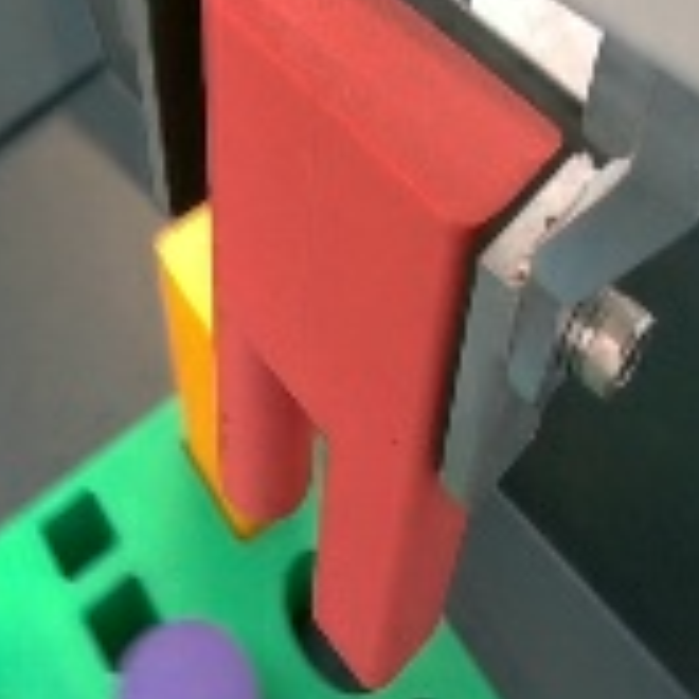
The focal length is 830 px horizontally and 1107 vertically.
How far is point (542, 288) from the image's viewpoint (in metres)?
0.11

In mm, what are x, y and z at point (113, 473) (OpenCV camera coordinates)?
(-108, 43, 369)

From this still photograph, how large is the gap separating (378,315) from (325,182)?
0.67 inches

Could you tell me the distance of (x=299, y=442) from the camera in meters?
0.19

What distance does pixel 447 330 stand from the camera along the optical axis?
12.0cm

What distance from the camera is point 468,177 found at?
0.12 m

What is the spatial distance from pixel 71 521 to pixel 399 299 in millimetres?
291

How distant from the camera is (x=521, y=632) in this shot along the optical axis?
1.323ft

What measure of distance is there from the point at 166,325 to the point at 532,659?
0.24 m

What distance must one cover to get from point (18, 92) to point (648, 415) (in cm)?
40.7

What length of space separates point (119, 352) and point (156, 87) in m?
0.33

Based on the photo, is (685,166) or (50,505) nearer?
(685,166)

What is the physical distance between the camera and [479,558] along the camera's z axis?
0.42 meters

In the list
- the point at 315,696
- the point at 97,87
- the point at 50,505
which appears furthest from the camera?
the point at 97,87

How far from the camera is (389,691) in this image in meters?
0.33

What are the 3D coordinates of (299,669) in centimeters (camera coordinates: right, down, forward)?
(-2.1, 10.0, 33.5)

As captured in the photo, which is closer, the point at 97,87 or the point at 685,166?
the point at 685,166

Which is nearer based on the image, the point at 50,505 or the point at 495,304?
the point at 495,304

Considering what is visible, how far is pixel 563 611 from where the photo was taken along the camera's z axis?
41.0 centimetres

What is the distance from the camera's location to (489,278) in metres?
0.11

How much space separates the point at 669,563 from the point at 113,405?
0.29 meters

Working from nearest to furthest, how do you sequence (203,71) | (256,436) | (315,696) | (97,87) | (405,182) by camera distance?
1. (405,182)
2. (203,71)
3. (256,436)
4. (315,696)
5. (97,87)

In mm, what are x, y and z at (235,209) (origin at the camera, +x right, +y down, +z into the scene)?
(-21, -19, 150)
